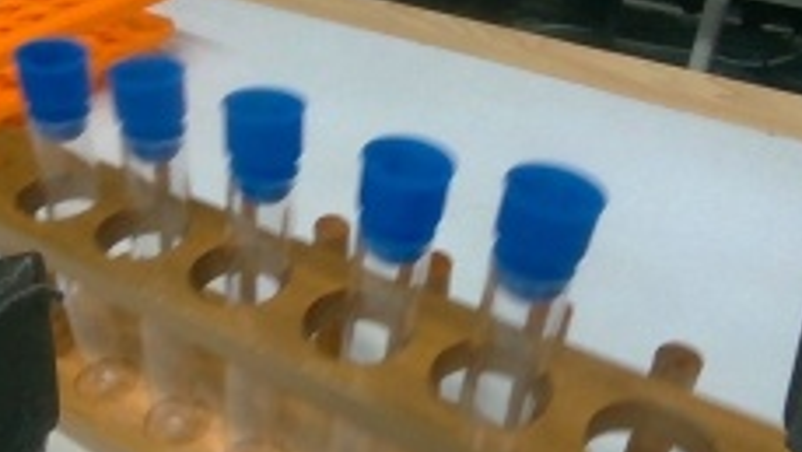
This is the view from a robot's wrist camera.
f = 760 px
Roughly how long would you say the blue cap seen at (408, 166) is, in centimeters? No need to be exact. -> 2 cm
Depth reading at the blue cap seen at (408, 166), in centimeters? No need to be exact. -> 13 cm
What's the z-distance of the blue-capped tube seen at (551, 204) from the camera, in centimeters? No need to be exact. -> 12 cm
